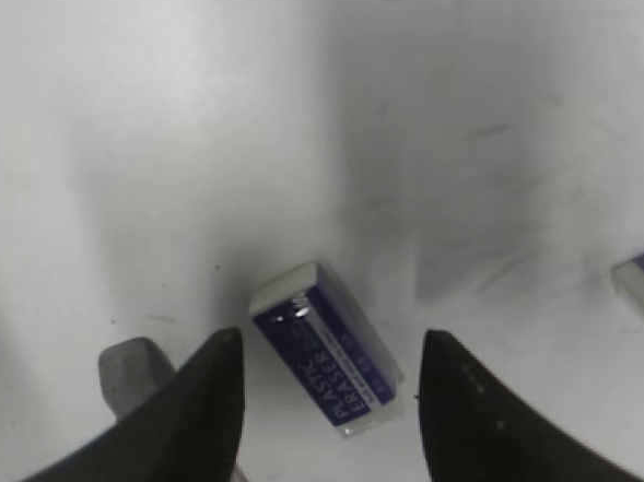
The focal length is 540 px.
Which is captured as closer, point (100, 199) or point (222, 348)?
point (222, 348)

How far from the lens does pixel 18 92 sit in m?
0.121

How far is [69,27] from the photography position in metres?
0.115

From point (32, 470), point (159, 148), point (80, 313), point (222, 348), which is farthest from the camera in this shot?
point (32, 470)

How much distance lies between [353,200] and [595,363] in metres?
0.090

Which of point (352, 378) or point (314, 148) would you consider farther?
point (352, 378)

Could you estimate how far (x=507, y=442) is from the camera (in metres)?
0.077

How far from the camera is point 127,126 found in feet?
0.410

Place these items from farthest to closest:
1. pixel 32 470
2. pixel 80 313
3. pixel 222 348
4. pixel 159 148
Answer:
pixel 32 470 → pixel 80 313 → pixel 159 148 → pixel 222 348

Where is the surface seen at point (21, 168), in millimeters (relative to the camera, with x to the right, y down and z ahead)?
(-72, -17, 129)

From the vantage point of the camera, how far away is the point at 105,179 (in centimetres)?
13.1

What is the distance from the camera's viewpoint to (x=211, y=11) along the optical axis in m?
0.114

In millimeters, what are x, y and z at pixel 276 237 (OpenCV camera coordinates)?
(-12, -1, 139)

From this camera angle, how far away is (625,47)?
0.395ft

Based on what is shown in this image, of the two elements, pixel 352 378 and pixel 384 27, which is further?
pixel 352 378

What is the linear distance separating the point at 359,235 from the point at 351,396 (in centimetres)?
4.6

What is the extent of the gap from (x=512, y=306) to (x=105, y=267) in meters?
0.111

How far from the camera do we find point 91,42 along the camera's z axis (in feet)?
0.382

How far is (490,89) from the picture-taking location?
0.405 ft

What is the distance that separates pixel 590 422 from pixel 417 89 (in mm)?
121

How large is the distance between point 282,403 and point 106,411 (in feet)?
0.173

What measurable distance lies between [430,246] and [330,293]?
0.029 metres

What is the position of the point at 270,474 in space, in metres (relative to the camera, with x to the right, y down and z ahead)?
(-0.017, 0.076, 0.178)
